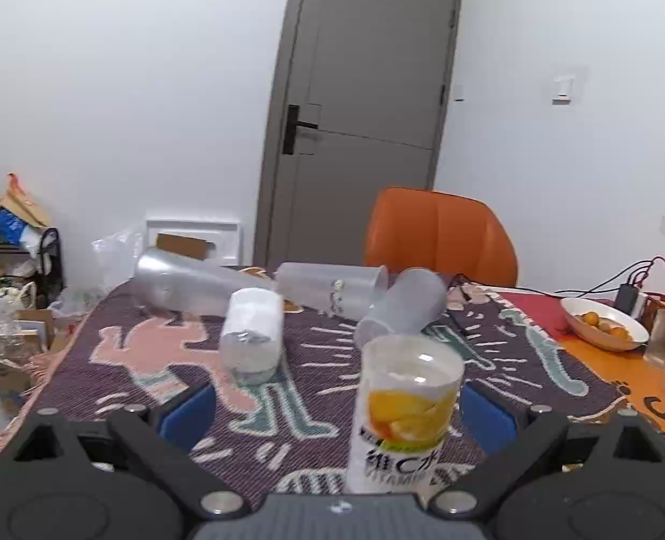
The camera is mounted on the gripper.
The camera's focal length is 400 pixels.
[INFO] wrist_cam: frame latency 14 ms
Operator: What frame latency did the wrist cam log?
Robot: 14 ms
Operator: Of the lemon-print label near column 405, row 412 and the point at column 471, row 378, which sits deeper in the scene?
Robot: the point at column 471, row 378
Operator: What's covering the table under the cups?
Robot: A dark patterned cloth with pink and pale green figures.
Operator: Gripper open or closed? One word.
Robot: Open
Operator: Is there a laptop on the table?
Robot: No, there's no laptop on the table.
